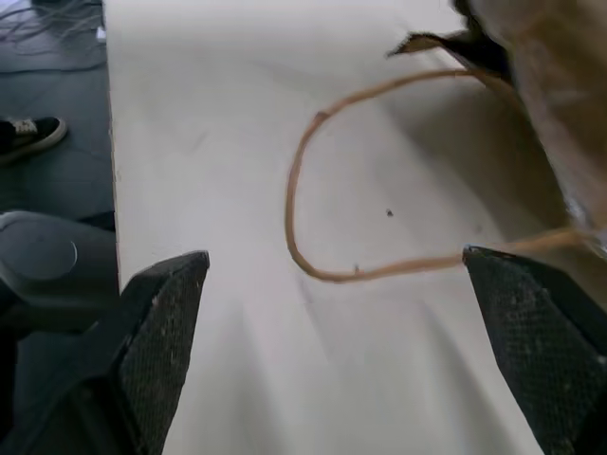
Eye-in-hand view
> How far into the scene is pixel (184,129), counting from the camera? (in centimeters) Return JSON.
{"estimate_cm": 20.3}
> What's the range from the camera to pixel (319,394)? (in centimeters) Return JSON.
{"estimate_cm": 13.2}
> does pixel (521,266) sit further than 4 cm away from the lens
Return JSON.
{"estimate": true}
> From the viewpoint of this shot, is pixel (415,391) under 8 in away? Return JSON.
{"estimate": true}
